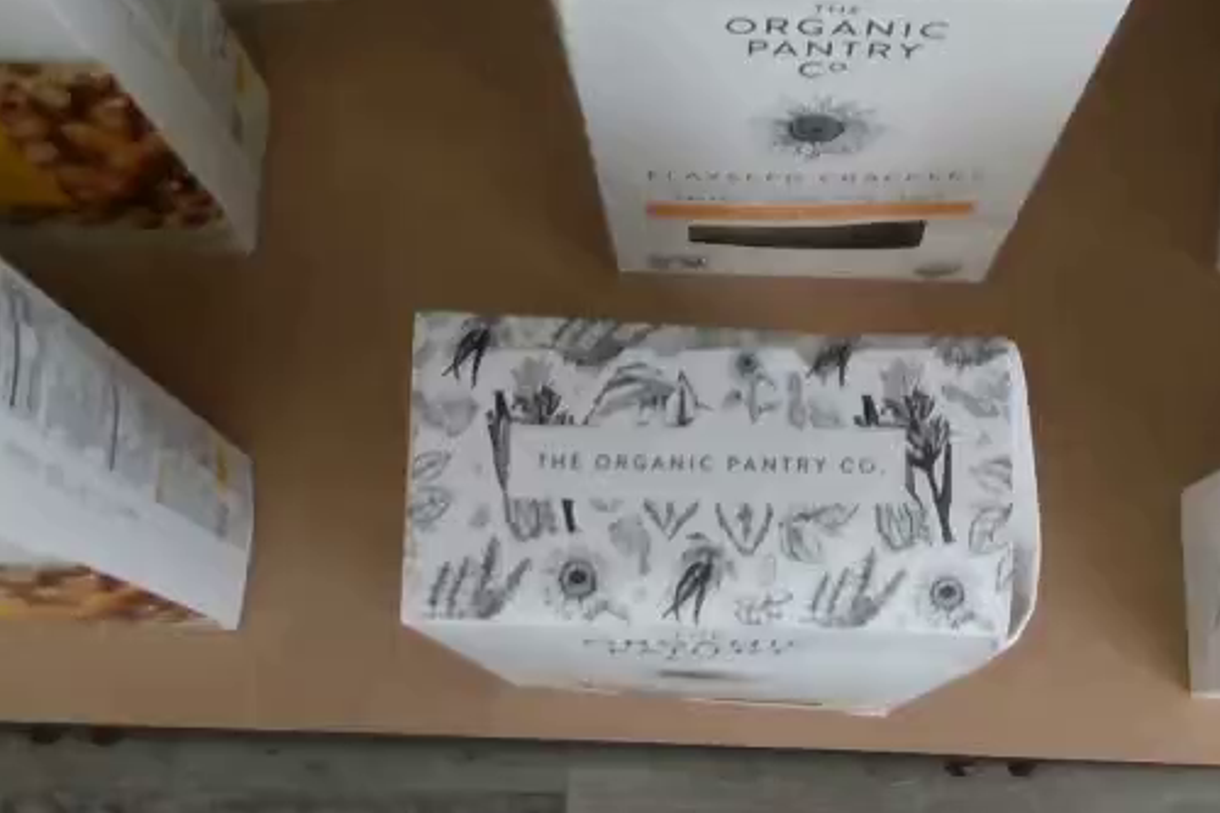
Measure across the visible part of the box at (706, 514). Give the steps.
Actual size ≈ 12.2 cm
Endpoints: (410, 500), (1038, 531)
Size in the image = √((1038 − 410)² + (531 − 500)²) = 629 px
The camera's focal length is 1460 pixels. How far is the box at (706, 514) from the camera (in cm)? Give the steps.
Distance = focal length × actual size / size in the image = 1460 × 12.2 / 629 = 28.3 cm
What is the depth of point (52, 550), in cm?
33.7
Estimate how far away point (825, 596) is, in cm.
28.1
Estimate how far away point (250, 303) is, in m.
0.492
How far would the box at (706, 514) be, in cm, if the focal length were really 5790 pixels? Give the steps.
Distance = focal length × actual size / size in the image = 5790 × 12.2 / 629 = 112.3 cm
